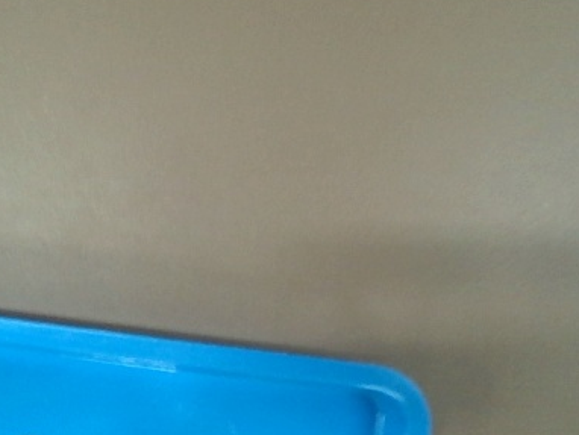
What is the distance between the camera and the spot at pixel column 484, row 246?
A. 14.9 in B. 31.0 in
A
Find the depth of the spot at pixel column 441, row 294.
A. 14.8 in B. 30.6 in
A
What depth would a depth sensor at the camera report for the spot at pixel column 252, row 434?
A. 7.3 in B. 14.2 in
B
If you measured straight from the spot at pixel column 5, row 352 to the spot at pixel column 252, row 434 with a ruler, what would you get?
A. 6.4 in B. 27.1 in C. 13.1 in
A
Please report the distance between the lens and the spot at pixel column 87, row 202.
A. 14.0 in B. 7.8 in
A
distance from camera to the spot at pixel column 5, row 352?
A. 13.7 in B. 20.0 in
A
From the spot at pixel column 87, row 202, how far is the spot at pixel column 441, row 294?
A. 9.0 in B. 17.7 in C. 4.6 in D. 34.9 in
A
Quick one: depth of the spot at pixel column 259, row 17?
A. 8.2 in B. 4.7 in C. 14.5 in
C
